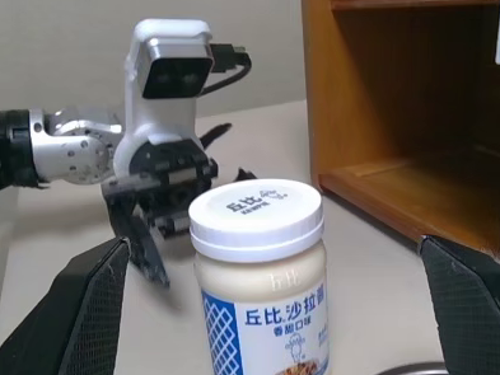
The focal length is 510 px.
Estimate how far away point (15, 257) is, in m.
0.408
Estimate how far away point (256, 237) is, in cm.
19.9
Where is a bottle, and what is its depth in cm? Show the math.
Location: (260, 263)
Endpoints: (203, 301), (326, 293)
Size in the image = sqrt((326 - 203)^2 + (301 - 293)^2) = 123 px
Real size: about 5.4 cm
Depth = focal length * real size / size in the image = 510 * 5.4 / 123 = 22.4 cm
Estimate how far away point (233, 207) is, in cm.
21.8
